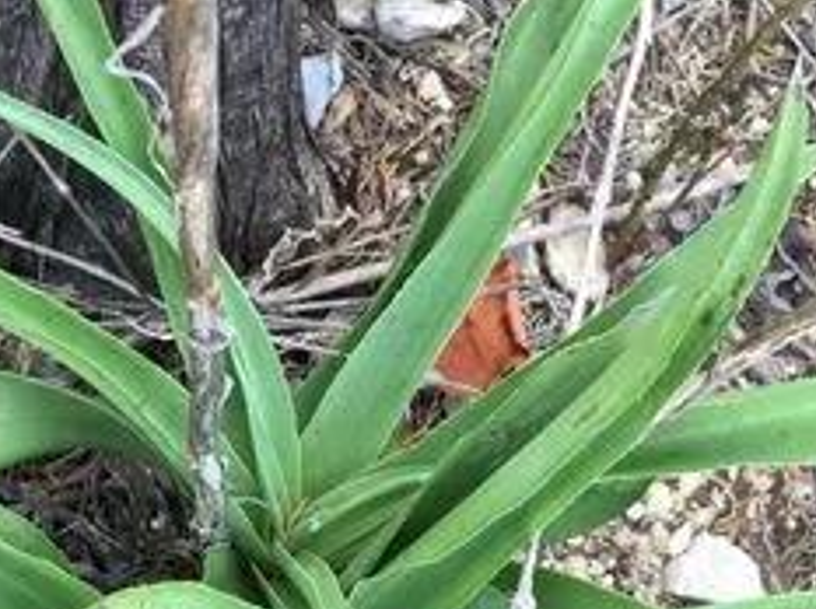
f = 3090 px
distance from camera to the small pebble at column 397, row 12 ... 1.2 m.
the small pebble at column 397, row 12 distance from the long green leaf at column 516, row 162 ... 0.3 m.
